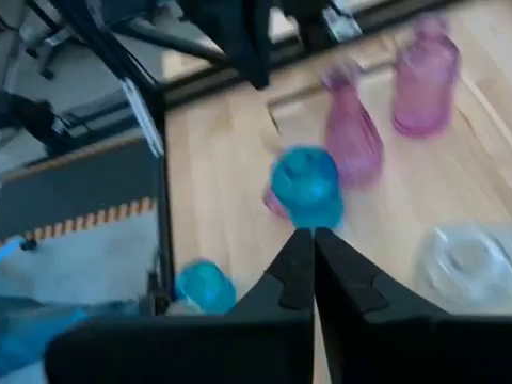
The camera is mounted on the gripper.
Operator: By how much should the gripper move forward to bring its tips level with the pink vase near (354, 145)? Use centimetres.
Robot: around 27.8 centimetres
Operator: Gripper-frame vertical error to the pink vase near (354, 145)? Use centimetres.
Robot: down by 3.2 centimetres
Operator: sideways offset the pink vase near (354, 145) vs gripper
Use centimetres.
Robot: right by 7.8 centimetres
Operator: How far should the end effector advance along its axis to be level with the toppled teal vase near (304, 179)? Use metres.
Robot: around 0.205 metres
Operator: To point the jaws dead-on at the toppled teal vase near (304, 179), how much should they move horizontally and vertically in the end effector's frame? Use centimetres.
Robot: right by 1.7 centimetres / down by 4.7 centimetres
